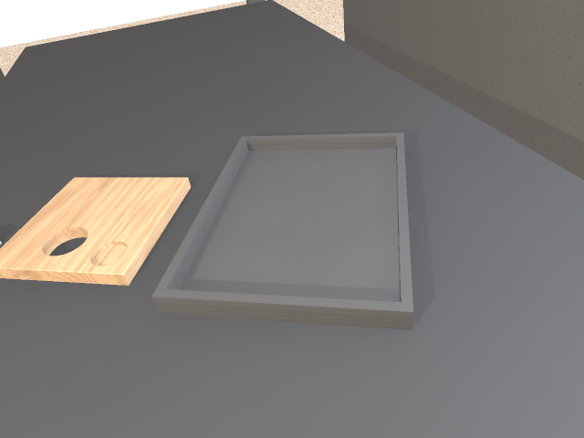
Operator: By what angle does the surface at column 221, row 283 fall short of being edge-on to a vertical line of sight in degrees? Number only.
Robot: 90
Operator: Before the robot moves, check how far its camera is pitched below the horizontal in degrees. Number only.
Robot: 37
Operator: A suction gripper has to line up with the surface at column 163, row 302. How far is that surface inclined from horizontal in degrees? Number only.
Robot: 90
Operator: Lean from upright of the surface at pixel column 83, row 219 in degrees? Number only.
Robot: 90
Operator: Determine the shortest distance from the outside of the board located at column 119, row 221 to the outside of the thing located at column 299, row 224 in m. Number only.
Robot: 0.030
